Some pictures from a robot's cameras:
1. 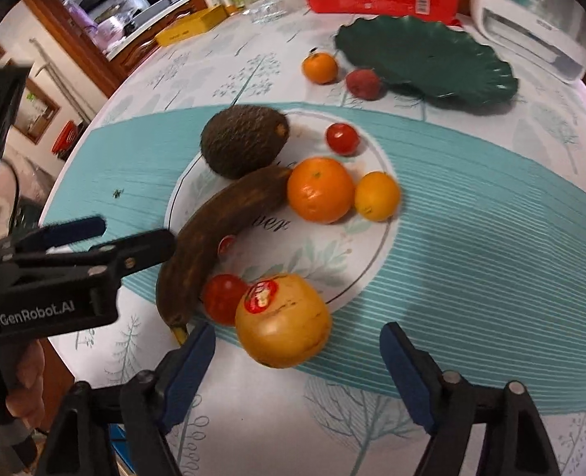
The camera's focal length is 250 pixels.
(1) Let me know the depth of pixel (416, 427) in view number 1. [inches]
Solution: The camera is 4.5 inches from pixel (416, 427) in view number 1.
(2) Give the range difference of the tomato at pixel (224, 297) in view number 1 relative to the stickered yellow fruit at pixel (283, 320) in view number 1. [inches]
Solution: Looks like 1.7 inches.
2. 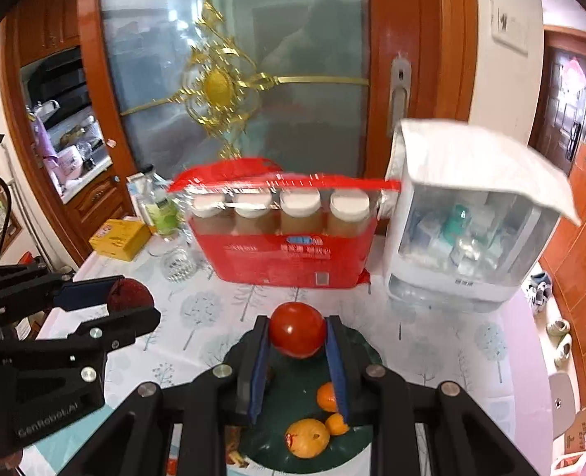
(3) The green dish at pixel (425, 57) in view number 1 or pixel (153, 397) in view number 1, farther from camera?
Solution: The green dish at pixel (425, 57) in view number 1 lies farther out.
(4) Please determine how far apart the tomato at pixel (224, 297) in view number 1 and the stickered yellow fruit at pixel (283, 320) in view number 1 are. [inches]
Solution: 2.3 inches
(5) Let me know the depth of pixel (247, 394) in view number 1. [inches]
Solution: That's 5.8 inches.
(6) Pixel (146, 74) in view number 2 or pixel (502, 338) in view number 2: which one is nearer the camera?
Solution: Pixel (502, 338) in view number 2.
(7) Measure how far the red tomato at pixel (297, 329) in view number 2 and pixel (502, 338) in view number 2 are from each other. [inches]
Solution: Roughly 18.5 inches.
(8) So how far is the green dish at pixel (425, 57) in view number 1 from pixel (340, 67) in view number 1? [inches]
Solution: Just about 4.6 inches.
